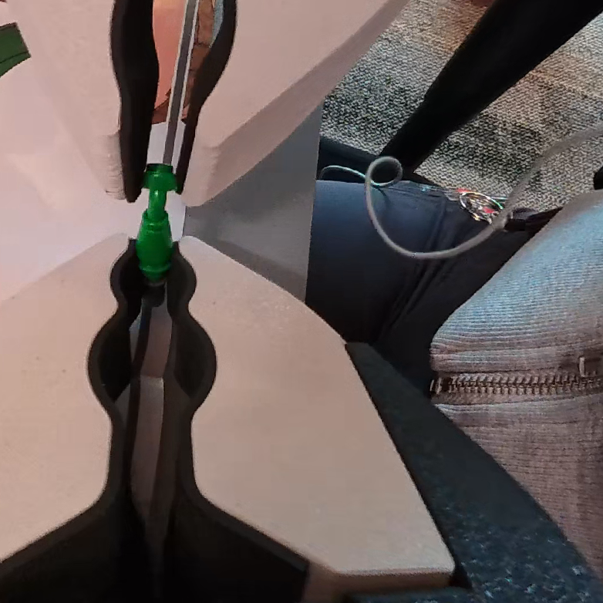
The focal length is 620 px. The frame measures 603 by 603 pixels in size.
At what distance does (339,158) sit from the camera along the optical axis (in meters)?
0.473

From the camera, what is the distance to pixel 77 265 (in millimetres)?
108

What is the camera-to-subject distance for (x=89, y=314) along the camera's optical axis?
0.316 ft

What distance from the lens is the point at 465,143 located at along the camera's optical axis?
1.215 meters

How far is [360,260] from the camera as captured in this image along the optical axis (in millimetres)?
318

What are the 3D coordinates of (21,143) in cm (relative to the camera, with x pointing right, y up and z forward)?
(-6.6, 3.8, 13.4)

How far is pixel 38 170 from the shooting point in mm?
135

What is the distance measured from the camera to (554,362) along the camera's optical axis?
20.8 cm

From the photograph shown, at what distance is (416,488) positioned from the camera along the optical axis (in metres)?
0.079

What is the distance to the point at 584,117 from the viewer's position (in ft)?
4.517
